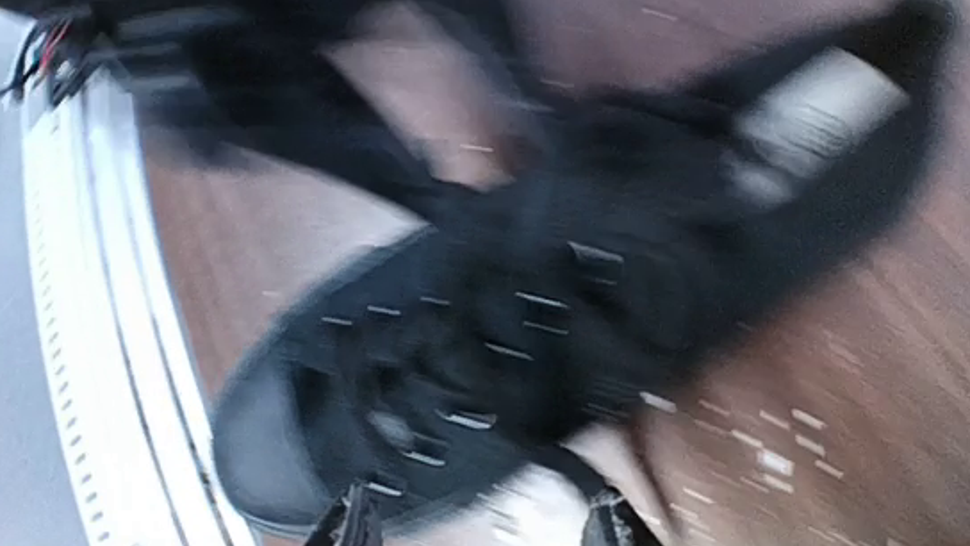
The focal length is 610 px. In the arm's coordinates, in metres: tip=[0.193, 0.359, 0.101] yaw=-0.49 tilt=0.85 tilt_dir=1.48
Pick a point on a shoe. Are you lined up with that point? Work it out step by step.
Shoe: pixel (517, 322)
Going straight down, the gripper lands at: (597, 462)
Error right in the image ~ -0.006 m
Error up in the image ~ 0.040 m
Image right, in the arm's axes = (cos(yaw), sin(yaw)) = (cos(-0.49), sin(-0.49)) = (0.882, -0.471)
Image up, in the arm's axes = (-sin(yaw), cos(yaw)) = (0.471, 0.882)
Move = error right * image right + error up * image up = -0.006 * (0.882, -0.471) + 0.040 * (0.471, 0.882) = (0.014, 0.038) m
Target = tip + move = (0.193, 0.359) + (0.014, 0.038) = (0.207, 0.397) m
Length of the move = sqrt(0.014**2 + 0.038**2) = 0.040 m
Lined up (within 0.02 m)? 0.040 >= 0.02, so no
